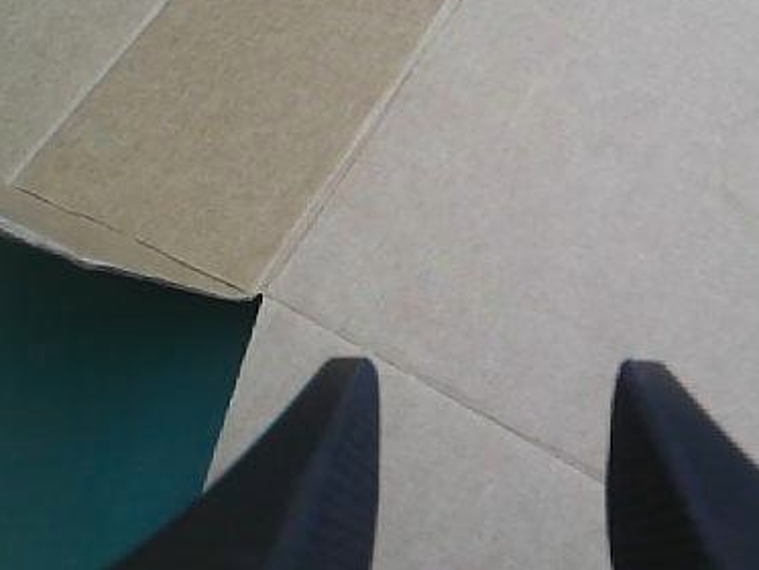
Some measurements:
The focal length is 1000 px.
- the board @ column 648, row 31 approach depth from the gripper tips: 22.0 cm
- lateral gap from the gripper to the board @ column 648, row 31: 5.2 cm to the right
